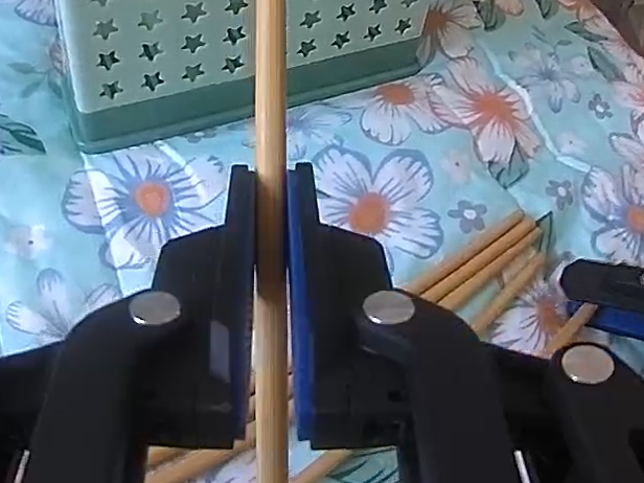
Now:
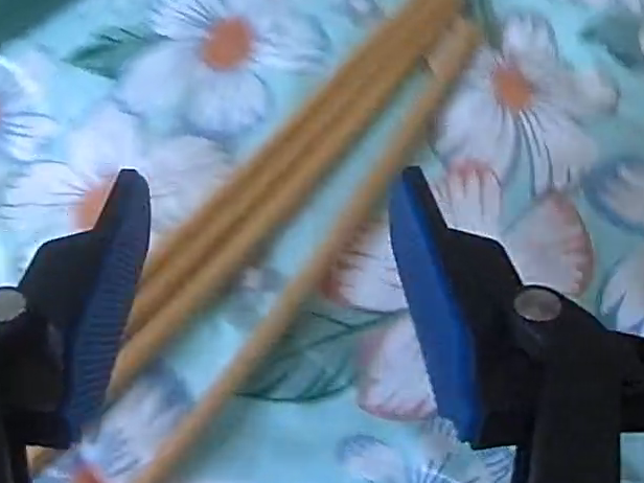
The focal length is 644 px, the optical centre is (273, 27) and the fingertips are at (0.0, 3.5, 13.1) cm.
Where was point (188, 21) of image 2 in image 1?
[343, 185]
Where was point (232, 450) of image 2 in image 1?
out of view
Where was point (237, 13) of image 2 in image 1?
[380, 191]
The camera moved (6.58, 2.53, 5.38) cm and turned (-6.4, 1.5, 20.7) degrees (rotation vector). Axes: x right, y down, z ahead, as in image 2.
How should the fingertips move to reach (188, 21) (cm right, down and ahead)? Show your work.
Match in image 1: (343, 185)
Lens distortion: small
Without the rotation = (343, 185) rotated by (6.4, -1.5, -20.7) degrees = (363, 81)
Shift in x = 363 − 188 = 175 px
Pixels from centre = 363 − 273 = 90 px
Depth = (focal length × move right − pixels from centre × move ahead) ÷ shift = (644 × 6.58 − 90 × 5.38) ÷ 175 = (4237.52 − 484.2) ÷ 175 = 3753.32 ÷ 175 = 21.4 cm
Right of the camera = (x − centre x) × depth ÷ focal length = (188 − 273) × 21.4 ÷ 644 = -2.8 cm
Down from the camera = (y − centre y) × depth ÷ focal length = (21 − 27) × 21.4 ÷ 644 = -0.2 cm
From the fingertips = (right, down, depth) − fingertips = (-2.8, -0.2, 21.4) − (0.0, 3.5, 13.1) = (-2.8, -3.7, 8.3) cm
Between the fingers? no
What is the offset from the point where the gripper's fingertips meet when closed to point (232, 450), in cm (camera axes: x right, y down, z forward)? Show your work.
Match in image 1: out of view, so can't triangulate
Estimated depth ≈ 12.4 cm
Right of the camera ≈ -0.9 cm
Down from the camera ≈ 9.7 cm
From the fingertips = (right, down, depth) − fingertips = (-0.9, 9.7, 12.4) − (0.0, 3.5, 13.1) = (-0.9, 6.2, -0.7) cm
Between the fingers? no
